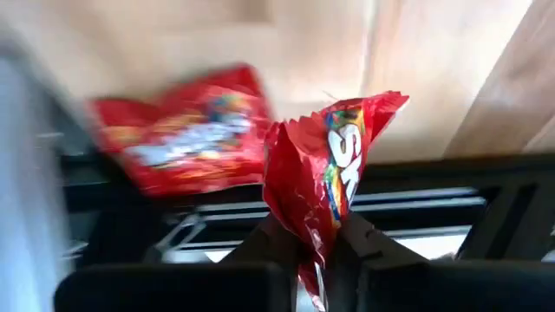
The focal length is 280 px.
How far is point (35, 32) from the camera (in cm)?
9.9
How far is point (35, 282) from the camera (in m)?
0.108
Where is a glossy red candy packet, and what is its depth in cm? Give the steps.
Location: (184, 142)
Endpoints: (113, 156), (271, 118)
Span in the image = sqrt((271 - 113)^2 + (156 - 118)^2) = 163 px
True span: about 8.1 cm
Depth = focal length * true span / span in the image = 280 * 8.1 / 163 = 13.9 cm
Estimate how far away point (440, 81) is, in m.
0.123
